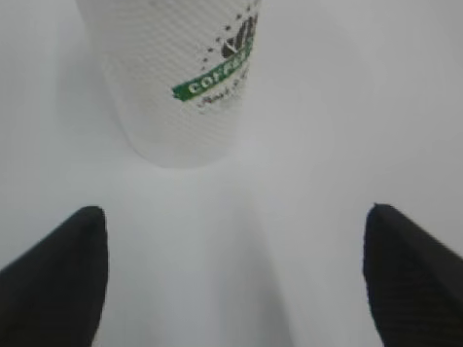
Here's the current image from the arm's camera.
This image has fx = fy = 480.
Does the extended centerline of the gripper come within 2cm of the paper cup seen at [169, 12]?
Nope
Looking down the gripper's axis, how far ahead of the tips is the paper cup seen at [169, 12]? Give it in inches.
Along the tool axis, the paper cup seen at [169, 12] sits beyond the tool tip by 2in.
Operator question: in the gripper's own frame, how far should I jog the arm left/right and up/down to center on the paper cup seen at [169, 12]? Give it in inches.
The alignment correction needed for the paper cup seen at [169, 12] in gripper coordinates is 1in left and 2in up.
